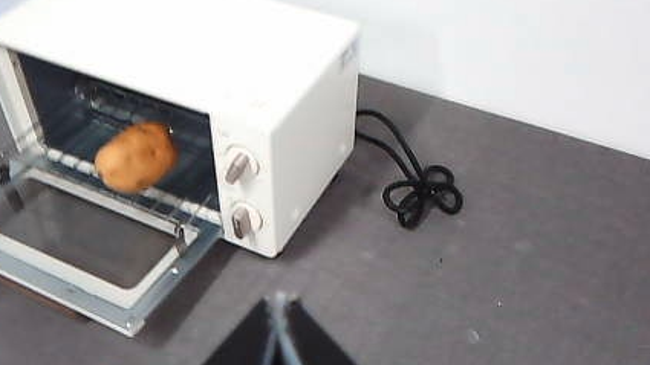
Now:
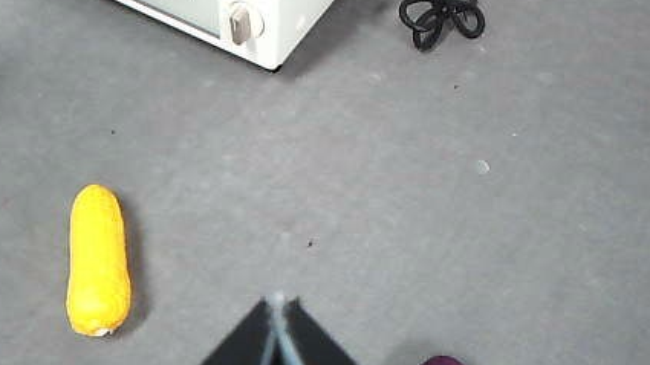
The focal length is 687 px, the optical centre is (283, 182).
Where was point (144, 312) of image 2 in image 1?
out of view
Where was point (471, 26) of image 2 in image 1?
[450, 203]
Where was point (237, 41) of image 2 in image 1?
[239, 236]
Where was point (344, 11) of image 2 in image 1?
[335, 196]
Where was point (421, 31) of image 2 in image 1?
[404, 213]
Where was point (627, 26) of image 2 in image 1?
[592, 194]
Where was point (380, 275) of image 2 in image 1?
out of view
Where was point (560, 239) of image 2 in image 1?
out of view
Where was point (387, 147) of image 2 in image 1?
[382, 322]
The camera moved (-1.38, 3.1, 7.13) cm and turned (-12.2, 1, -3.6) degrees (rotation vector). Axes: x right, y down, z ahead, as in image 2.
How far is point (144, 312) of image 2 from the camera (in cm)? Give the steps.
In image 1: out of view, so can't triangulate
Estimated depth ≈ 53.8 cm
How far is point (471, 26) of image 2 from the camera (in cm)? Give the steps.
In image 1: (450, 203)
Lens distortion: small
Without the rotation = (450, 203) rotated by (12.2, -1, 3.6) degrees = (443, 66)
Parallax in y = 66 - 26 = 40 px
Pixels from centre = 66 - 182 = -116 px
Depth = (focal length × move down - pixels from centre × move ahead) / parallax = (687 × 3.1 - (-116) × 7.13) / 40 = (2129.7 - (-827.08)) / 40 = 2956.78 / 40 = 73.9 cm
